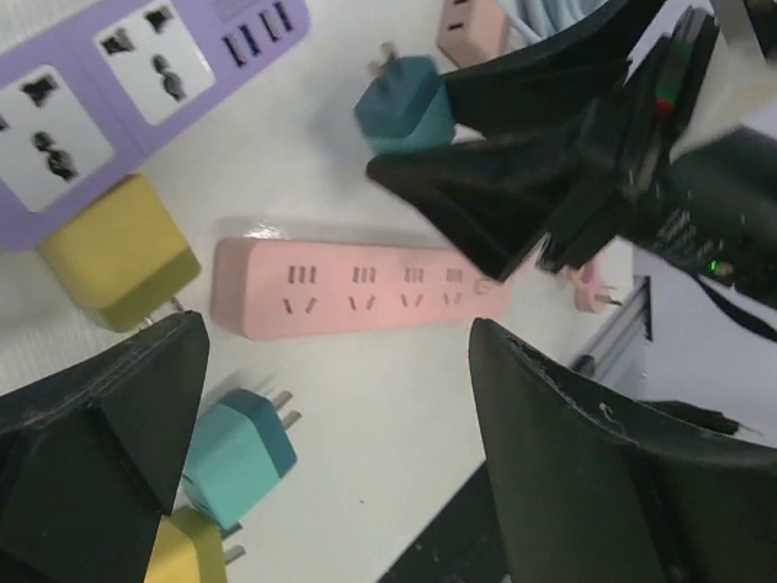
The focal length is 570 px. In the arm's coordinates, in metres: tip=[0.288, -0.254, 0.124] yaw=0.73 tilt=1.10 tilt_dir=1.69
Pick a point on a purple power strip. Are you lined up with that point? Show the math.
Purple power strip: pixel (9, 166)
Where the gripper would land if it went straight down: (162, 294)
Offset right in the picture ≈ -0.050 m
Offset up in the picture ≈ 0.043 m
Picture right, in the arm's axes = (cos(yaw), sin(yaw)) = (cos(0.73), sin(0.73)) = (0.745, 0.667)
Picture up, in the arm's axes = (-sin(yaw), cos(yaw)) = (-0.667, 0.745)
Move = offset right · picture right + offset up · picture up = -0.050 · (0.745, 0.667) + 0.043 · (-0.667, 0.745) = (-0.066, -0.001) m
New position = tip + move = (0.288, -0.254) + (-0.066, -0.001) = (0.222, -0.255) m
Length of the move = √((-0.066)² + (-0.001)²) = 0.066 m
Lined up (within 0.02 m)? 0.066 ≥ 0.02, so no
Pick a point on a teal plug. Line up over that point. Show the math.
Teal plug: pixel (403, 108)
Where the gripper would land if it went straight down: (162, 294)
Offset right in the picture ≈ 0.086 m
Offset up in the picture ≈ 0.073 m
Picture right, in the arm's axes = (cos(yaw), sin(yaw)) = (cos(0.73), sin(0.73)) = (0.745, 0.667)
Picture up, in the arm's axes = (-sin(yaw), cos(yaw)) = (-0.667, 0.745)
Move = offset right · picture right + offset up · picture up = 0.086 · (0.745, 0.667) + 0.073 · (-0.667, 0.745) = (0.015, 0.112) m
New position = tip + move = (0.288, -0.254) + (0.015, 0.112) = (0.303, -0.142) m
Length of the move = √(0.015² + 0.112²) = 0.113 m
Lined up already (within 0.02 m)? 0.113 ≥ 0.02, so no
